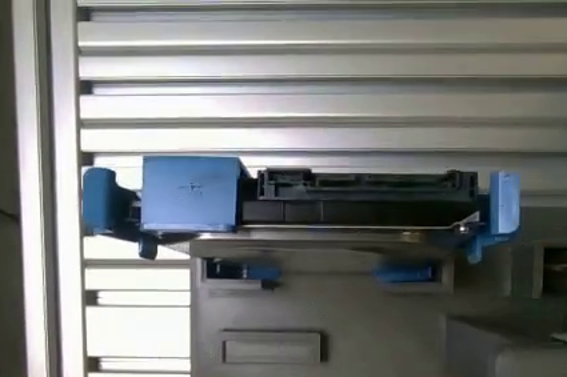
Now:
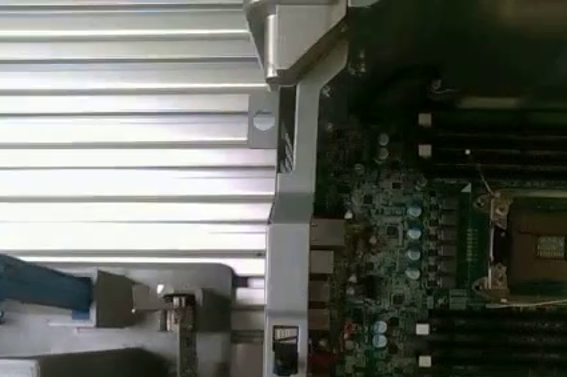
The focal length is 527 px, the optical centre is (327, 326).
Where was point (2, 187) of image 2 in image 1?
[271, 105]
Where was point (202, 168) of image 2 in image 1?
[542, 81]
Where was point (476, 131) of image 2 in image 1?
out of view
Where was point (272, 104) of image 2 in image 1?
out of view
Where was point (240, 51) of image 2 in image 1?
out of view
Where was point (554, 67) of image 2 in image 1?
out of view
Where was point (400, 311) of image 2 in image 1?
out of view
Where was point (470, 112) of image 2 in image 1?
out of view
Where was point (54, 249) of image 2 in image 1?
hidden
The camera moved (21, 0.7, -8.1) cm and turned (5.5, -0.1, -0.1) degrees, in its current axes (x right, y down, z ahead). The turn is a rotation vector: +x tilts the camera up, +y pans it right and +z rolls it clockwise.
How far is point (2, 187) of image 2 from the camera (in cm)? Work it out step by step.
In image 1: (271, 105)
Lens distortion: small
Corrected for the turn = (271, 105) rotated by (-5.5, 0.1, 0.1) degrees = (274, 162)
Parallax in x = 274 − 2 = 272 px
Pixels from centre = 274 − 327 = -53 px
Depth = (focal length × move right − pixels from centre × move ahead) / parallax = (527 × 21 − (-53) × (-8.1)) / 272 = (11067 − 429.3) / 272 = 10637.7 / 272 = 39.1 cm
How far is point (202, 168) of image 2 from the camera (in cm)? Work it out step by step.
In image 1: (542, 81)
Lens distortion: small
Corrected for the turn = (542, 81) rotated by (-5.5, 0.1, 0.1) degrees = (535, 140)
Parallax in x = 535 − 202 = 333 px
Pixels from centre = 535 − 327 = 208 px
Depth = (focal length × move right − pixels from centre × move ahead) / parallax = (527 × 21 − 208 × (-8.1)) / 333 = (11067 − (-1684.8)) / 333 = 12751.8 / 333 = 38.3 cm
